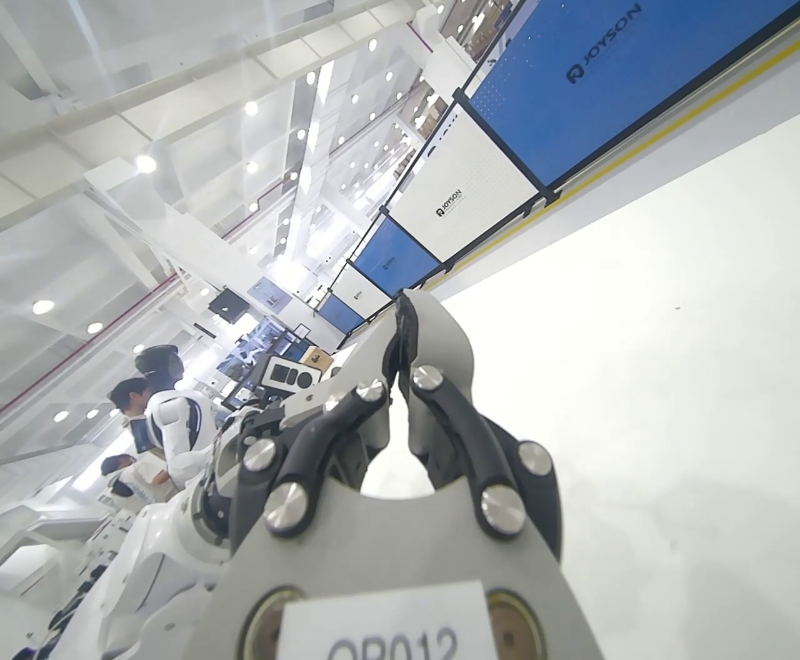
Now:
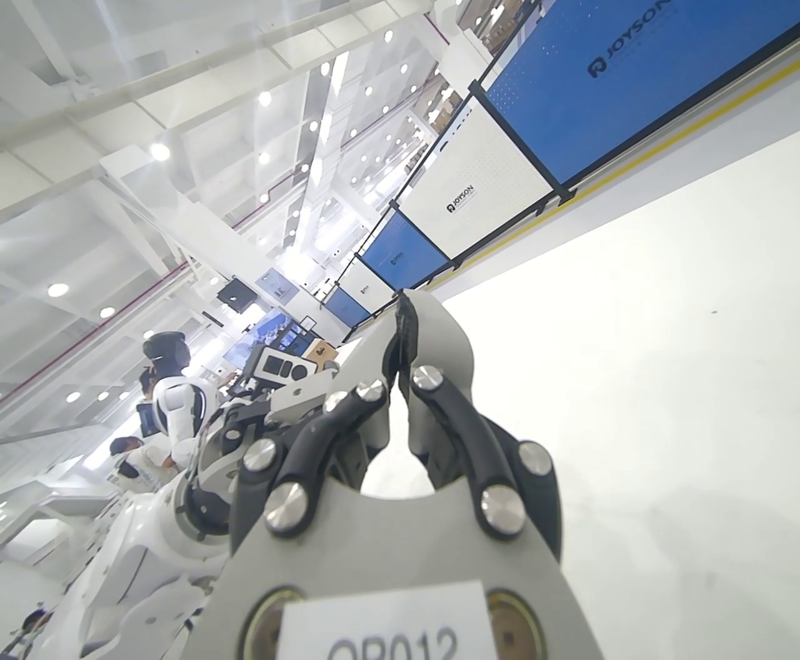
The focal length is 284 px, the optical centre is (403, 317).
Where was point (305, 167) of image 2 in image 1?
[294, 175]
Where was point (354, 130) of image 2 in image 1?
[341, 138]
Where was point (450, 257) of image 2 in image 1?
[441, 261]
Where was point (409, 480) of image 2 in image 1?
[410, 481]
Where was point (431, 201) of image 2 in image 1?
[421, 206]
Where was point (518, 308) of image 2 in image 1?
[509, 309]
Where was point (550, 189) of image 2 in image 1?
[535, 191]
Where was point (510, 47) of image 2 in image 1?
[493, 54]
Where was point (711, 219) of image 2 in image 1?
[683, 219]
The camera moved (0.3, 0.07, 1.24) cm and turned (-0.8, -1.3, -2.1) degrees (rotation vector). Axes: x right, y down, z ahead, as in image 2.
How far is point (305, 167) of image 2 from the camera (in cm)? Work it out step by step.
In image 1: (294, 175)
Lens distortion: small
Corrected for the turn = (294, 175) rotated by (0.8, 1.3, 2.1) degrees = (306, 167)
Parallax in x = 306 − 305 = 1 px, too small to triangulate
Depth by eye ≈ 729.3 cm
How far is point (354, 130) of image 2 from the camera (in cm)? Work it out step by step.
In image 1: (341, 138)
Lens distortion: small
Corrected for the turn = (341, 138) rotated by (0.8, 1.3, 2.1) degrees = (354, 131)
Parallax in y = 131 − 130 = 1 px, too small to triangulate
Depth by eye ≈ 738.9 cm
